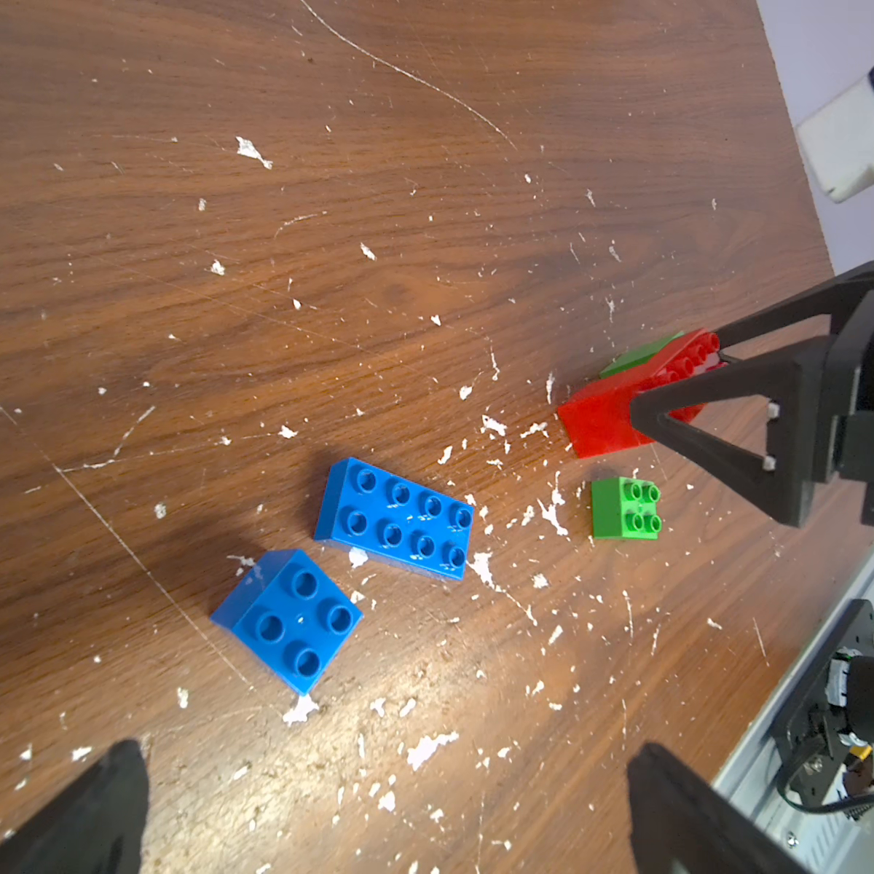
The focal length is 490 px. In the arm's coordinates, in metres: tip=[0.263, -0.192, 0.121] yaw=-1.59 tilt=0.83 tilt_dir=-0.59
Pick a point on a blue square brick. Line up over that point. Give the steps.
Blue square brick: at (287, 611)
Spot straight below the gripper: (274, 672)
Offset right in the picture ≈ 0.003 m
Offset up in the picture ≈ 0.017 m
Picture right, in the arm's axes = (cos(yaw), sin(yaw)) = (cos(-1.59), sin(-1.59)) = (-0.019, -1.000)
Picture up, in the arm's axes = (-sin(yaw), cos(yaw)) = (1.000, -0.019)
Move = offset right × picture right + offset up × picture up = 0.003 × (-0.019, -1.000) + 0.017 × (1.000, -0.019) = (0.017, -0.003) m
Target = tip + move = (0.263, -0.192) + (0.017, -0.003) = (0.280, -0.195) m
Distance to move = √(0.017² + (-0.003)²) = 0.017 m
Lined up already (within 0.02 m)? 0.017 < 0.02, so yes
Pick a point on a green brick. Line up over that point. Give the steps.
Green brick: at (622, 499)
Spot straight below the gripper: (274, 672)
Offset right in the picture ≈ 0.202 m
Offset up in the picture ≈ 0.063 m
Picture right, in the arm's axes = (cos(yaw), sin(yaw)) = (cos(-1.59), sin(-1.59)) = (-0.019, -1.000)
Picture up, in the arm's axes = (-sin(yaw), cos(yaw)) = (1.000, -0.019)
Move = offset right × picture right + offset up × picture up = 0.202 × (-0.019, -1.000) + 0.063 × (1.000, -0.019) = (0.059, -0.203) m
Target = tip + move = (0.263, -0.192) + (0.059, -0.203) = (0.322, -0.395) m
Distance to move = √(0.059² + (-0.203)²) = 0.211 m
Lined up already (within 0.02 m)? 0.211 ≥ 0.02, so no
